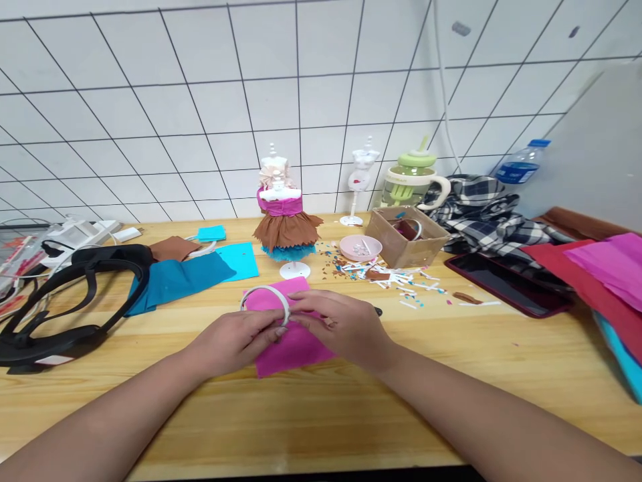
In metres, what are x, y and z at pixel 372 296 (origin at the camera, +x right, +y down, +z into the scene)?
(0.090, 0.133, 0.390)

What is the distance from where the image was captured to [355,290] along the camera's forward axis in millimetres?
401

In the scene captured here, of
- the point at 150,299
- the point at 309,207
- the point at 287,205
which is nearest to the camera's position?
the point at 287,205

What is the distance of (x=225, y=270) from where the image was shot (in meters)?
0.42

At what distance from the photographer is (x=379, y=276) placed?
419 mm

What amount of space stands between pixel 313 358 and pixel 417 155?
531mm

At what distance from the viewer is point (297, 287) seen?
38.7 cm

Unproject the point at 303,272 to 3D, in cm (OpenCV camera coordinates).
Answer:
(-3.6, 8.4, 42.4)

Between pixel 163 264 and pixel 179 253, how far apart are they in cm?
6.1

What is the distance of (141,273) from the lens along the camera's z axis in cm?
35.3

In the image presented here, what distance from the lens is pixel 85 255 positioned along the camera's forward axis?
0.37 metres

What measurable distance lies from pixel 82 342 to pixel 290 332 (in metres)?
0.30

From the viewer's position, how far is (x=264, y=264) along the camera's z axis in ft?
1.47

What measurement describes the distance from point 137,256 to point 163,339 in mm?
228

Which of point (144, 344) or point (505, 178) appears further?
point (505, 178)

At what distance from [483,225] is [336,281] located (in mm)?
304

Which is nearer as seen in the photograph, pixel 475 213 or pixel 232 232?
pixel 475 213

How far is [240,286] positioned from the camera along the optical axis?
0.39 metres

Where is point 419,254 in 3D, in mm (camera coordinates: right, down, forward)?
(186, 35, 429)

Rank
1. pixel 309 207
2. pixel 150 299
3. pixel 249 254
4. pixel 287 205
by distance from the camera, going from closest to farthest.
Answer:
pixel 287 205, pixel 150 299, pixel 249 254, pixel 309 207

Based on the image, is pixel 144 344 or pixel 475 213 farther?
pixel 475 213

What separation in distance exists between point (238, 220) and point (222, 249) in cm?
16.9

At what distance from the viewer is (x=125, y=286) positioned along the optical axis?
0.38 metres
